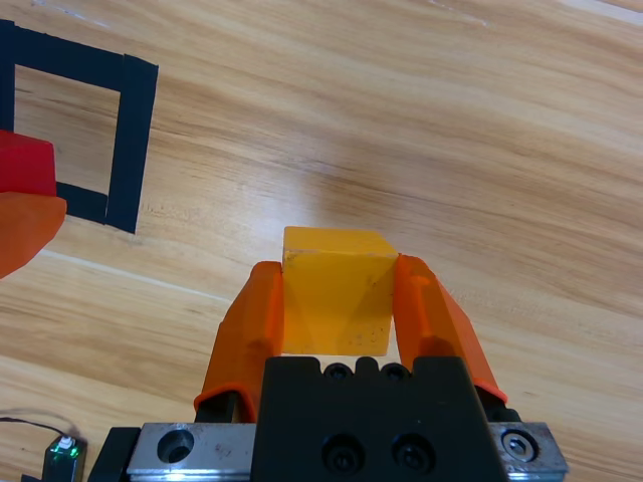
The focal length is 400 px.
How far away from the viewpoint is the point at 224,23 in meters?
0.21

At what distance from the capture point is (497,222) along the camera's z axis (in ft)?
0.77

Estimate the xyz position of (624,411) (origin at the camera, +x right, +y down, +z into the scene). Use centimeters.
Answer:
(20.9, 11.2, 26.9)

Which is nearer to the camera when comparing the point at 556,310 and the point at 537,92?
the point at 537,92

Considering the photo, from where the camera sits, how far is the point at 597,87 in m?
0.21

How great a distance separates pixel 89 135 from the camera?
0.23m

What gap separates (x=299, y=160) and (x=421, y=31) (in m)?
0.10

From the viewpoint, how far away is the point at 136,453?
75 millimetres

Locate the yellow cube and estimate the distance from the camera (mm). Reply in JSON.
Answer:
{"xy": [334, 291], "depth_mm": 140}

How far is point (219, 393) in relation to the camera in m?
0.09

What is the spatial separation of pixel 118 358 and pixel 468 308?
0.804 ft

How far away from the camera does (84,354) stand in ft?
0.92

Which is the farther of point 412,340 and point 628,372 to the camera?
point 628,372

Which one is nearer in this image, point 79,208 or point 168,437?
point 168,437

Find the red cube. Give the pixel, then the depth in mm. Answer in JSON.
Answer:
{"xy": [22, 166], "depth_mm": 165}

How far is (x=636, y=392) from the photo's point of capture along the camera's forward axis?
0.26 metres

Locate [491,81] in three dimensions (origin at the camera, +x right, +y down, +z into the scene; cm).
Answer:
(9.3, -9.1, 21.3)

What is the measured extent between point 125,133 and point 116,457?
206 millimetres

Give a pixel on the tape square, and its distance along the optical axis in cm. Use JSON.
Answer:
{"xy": [132, 141], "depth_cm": 23.4}

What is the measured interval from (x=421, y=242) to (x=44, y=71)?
24.3 centimetres
